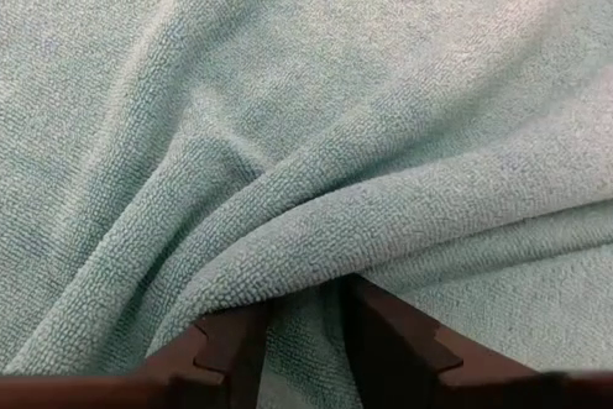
| sideways move to the towel at pixel x=278, y=161 (centimeters) | 0.8 left |
| Image vertical correction to aim the fingers at the towel at pixel x=278, y=161 | up |
| end effector to the towel at pixel x=278, y=161 axial (centimeters) | 1.2 |
